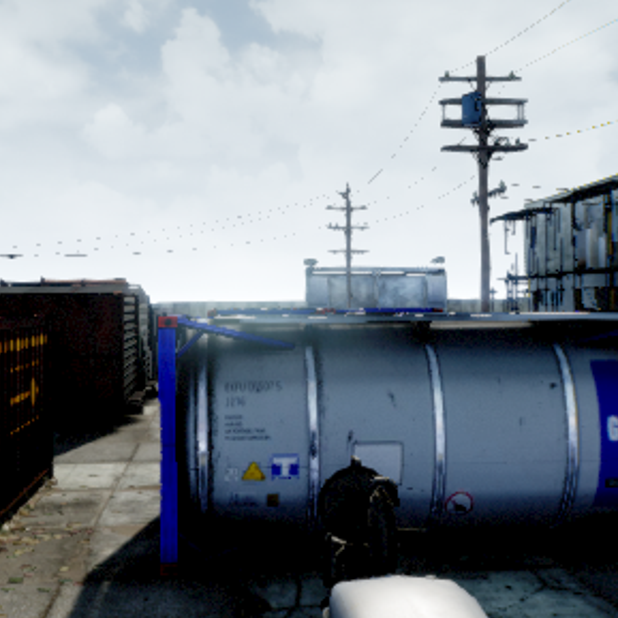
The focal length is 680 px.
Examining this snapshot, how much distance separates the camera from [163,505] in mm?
7972

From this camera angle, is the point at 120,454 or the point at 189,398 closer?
the point at 189,398

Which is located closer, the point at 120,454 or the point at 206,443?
the point at 206,443

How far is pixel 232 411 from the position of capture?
8132 mm

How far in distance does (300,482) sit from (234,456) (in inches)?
33.8

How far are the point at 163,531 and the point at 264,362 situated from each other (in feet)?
7.57

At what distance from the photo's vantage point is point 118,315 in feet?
57.4

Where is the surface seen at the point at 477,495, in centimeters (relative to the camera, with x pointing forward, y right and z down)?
(866, 200, 227)

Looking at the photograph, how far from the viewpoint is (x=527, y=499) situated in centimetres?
878

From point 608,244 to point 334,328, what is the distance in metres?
30.1

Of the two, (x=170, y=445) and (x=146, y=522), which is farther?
(x=146, y=522)

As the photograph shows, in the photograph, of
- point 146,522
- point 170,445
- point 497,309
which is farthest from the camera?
point 497,309

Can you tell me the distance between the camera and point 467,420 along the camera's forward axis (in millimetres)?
8520

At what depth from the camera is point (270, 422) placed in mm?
8183

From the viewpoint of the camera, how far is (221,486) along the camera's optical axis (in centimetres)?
815

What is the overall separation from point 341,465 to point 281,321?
6.07ft

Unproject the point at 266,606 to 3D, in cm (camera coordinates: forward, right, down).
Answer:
(723, -48, 311)

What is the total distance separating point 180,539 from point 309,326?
10.8 feet

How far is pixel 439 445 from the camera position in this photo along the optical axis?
8462 millimetres

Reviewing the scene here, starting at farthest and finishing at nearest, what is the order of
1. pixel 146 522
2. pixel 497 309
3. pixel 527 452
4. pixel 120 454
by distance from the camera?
pixel 497 309 → pixel 120 454 → pixel 146 522 → pixel 527 452

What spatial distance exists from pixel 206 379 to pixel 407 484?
2733 millimetres

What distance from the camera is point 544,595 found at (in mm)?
7713

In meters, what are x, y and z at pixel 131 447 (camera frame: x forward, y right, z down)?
(15.00, -4.01, 3.11)
